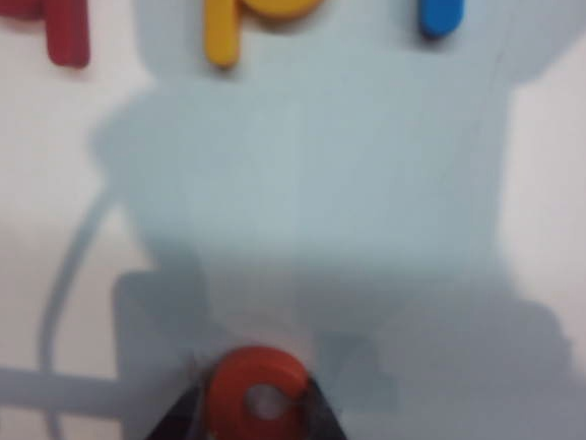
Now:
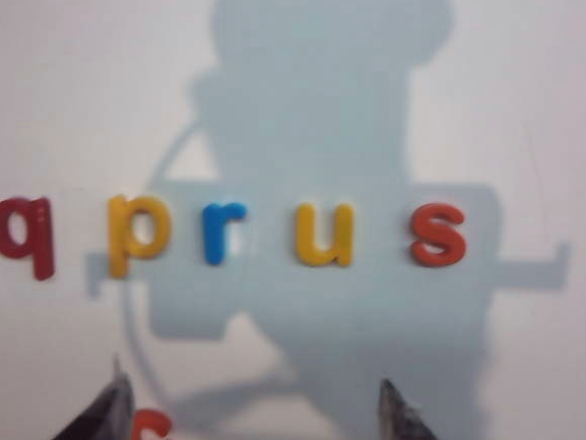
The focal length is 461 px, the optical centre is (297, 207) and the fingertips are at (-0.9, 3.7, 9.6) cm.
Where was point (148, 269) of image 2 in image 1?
[284, 55]
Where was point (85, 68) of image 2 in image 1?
out of view
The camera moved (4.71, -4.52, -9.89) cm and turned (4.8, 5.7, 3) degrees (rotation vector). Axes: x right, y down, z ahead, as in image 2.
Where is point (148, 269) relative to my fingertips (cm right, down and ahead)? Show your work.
Match in image 1: (284, 55)
Lens distortion: small
With the camera's turn undone = (284, 55) rotated by (-4.8, -5.7, -3) degrees = (232, 98)
Shift in y = 98 − 269 = -171 px
Pixels from centre = 98 − 207 = -109 px
Depth = (focal length × move down − pixels from centre × move ahead) / shift = (461 × (-4.52) − (-109) × (-9.89)) / (-171) = (-2083.72 − 1078.01) / (-171) = -3161.73 / (-171) = 18.5 cm
Right of the camera = (x − centre x) × depth / focal length = (148 − 297) × 18.5 / 461 = -6.0 cm
Down from the camera = (y − centre y) × depth / focal length = (269 − 207) × 18.5 / 461 = 2.5 cm
From the fingertips = (right, down, depth) − fingertips = (-6.0, 2.5, 18.5) − (-0.9, 3.7, 9.6) = (-5.1, -1.2, 8.9) cm
Would the fingertips close on that exact spot? no
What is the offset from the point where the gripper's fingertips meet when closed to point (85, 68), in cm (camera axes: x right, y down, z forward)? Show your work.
Match in image 1: out of view, so can't triangulate
Depth by eye ≈ 17.3 cm
Right of the camera = (x − centre x) × depth / focal length = (85 − 297) × 17.3 / 461 = -8.0 cm
Down from the camera = (y − centre y) × depth / focal length = (68 − 207) × 17.3 / 461 = -5.2 cm
From the fingertips = (right, down, depth) − fingertips = (-8.0, -5.2, 17.3) − (-0.9, 3.7, 9.6) = (-7.1, -8.9, 7.7) cm
Would the fingertips close on that exact spot? no
